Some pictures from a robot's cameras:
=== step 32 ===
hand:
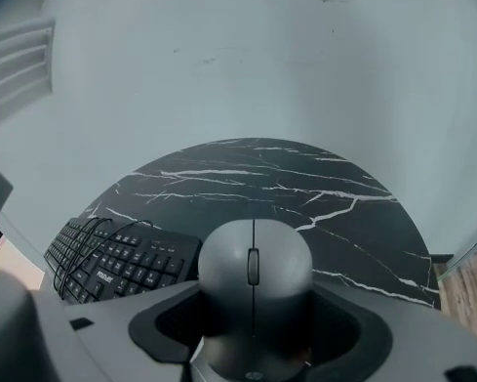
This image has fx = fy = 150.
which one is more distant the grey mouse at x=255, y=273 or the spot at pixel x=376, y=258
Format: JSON {"answer": "spot at pixel x=376, y=258"}
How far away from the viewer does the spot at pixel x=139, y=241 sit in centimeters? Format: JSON {"answer_cm": 18.9}
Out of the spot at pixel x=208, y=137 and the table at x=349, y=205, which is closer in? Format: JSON {"answer": "table at x=349, y=205"}
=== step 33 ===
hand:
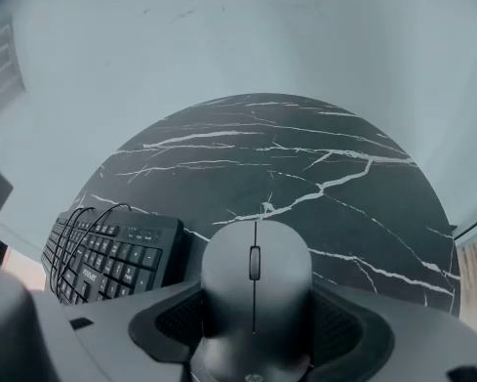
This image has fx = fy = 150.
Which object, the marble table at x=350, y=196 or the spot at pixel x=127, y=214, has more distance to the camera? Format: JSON {"answer": "spot at pixel x=127, y=214"}
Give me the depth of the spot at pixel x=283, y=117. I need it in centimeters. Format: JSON {"answer_cm": 27.7}
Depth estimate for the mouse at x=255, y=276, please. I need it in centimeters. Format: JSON {"answer_cm": 6.4}
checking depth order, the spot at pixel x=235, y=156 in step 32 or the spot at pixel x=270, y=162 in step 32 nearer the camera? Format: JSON {"answer": "spot at pixel x=270, y=162 in step 32"}
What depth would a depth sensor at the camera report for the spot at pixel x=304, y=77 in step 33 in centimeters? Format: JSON {"answer_cm": 33.4}
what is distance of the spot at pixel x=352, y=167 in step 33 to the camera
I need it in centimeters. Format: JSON {"answer_cm": 16.3}
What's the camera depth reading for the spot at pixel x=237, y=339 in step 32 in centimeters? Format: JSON {"answer_cm": 6.6}
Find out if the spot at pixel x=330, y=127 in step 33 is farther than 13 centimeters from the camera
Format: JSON {"answer": true}
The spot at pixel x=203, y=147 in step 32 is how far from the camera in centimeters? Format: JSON {"answer_cm": 52.3}
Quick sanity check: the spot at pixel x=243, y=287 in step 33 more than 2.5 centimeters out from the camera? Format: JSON {"answer": true}
